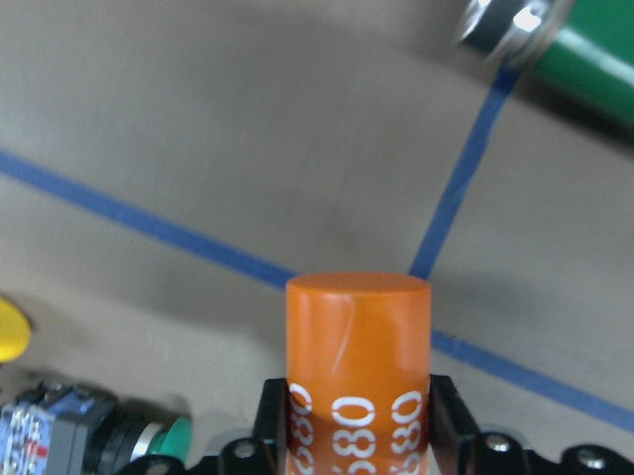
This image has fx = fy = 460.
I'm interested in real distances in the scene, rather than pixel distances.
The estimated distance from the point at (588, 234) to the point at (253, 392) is 0.180 m.
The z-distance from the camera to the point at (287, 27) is 0.211 m.
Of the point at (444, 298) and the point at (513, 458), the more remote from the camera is the point at (444, 298).
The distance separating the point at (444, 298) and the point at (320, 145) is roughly 0.094 m.
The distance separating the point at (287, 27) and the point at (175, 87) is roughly 0.058 m.
